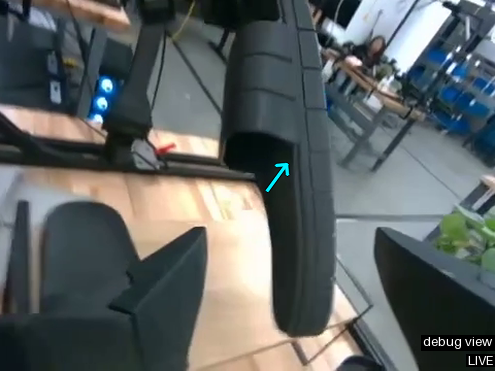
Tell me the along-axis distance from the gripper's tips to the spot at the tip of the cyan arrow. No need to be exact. approximately 108 mm
